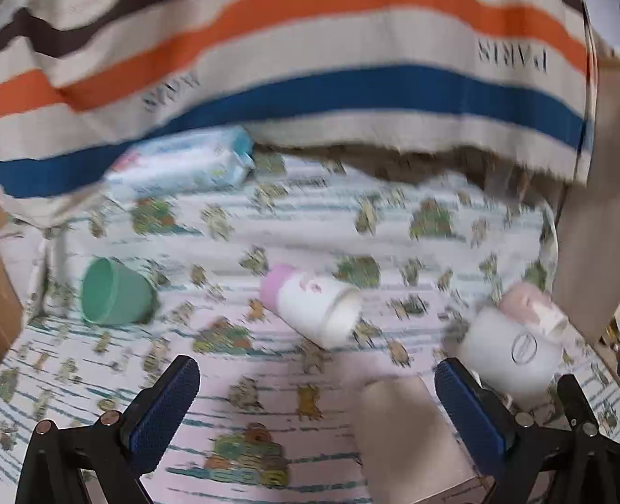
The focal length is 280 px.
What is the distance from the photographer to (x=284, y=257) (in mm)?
393

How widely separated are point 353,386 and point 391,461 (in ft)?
0.409

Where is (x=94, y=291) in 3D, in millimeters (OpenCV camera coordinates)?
(-320, 50, 322)

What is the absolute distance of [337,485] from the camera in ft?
0.566

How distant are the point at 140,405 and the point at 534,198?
24.23 inches

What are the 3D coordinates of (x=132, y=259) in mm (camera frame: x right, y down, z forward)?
(-276, 7, 373)

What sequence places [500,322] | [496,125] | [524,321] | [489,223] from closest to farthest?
[500,322], [524,321], [496,125], [489,223]

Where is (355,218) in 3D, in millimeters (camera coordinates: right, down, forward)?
(60, -44, 369)

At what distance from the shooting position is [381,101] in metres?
0.308

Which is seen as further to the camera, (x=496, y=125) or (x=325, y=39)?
(x=496, y=125)

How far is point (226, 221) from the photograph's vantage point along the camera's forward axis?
0.356 meters

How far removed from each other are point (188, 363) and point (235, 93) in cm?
37.4

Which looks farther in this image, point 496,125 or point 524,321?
point 496,125

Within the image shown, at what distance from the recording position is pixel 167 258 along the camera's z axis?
14.75 inches

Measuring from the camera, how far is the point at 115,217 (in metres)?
0.338

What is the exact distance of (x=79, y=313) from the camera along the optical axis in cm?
34.2

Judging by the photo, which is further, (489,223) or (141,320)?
(489,223)

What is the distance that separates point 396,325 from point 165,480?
0.329m

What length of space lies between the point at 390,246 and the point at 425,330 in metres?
0.129

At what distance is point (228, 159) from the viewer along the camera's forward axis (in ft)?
1.068

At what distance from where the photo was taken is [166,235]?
0.359 meters

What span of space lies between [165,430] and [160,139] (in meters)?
0.446

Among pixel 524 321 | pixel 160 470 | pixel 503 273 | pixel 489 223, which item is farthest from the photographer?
pixel 503 273
